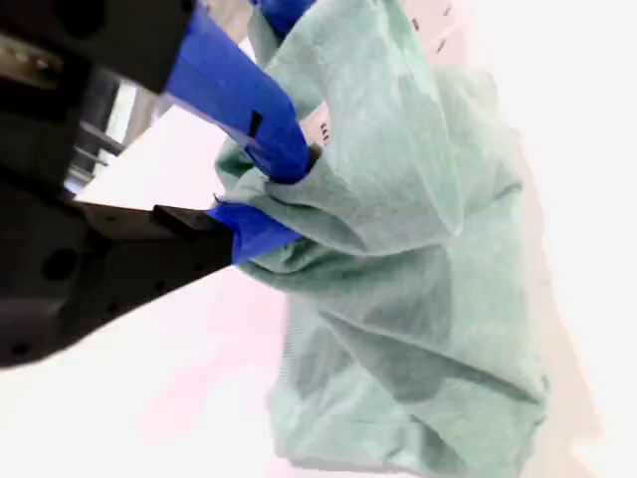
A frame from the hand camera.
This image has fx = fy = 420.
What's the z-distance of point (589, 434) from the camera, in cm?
13.7 cm from the camera.
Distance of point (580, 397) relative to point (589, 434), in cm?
About 1.2 cm.
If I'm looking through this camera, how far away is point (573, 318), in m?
Its depth is about 0.153 m.
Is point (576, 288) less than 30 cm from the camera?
Yes.
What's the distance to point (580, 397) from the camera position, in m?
0.143 m or so.
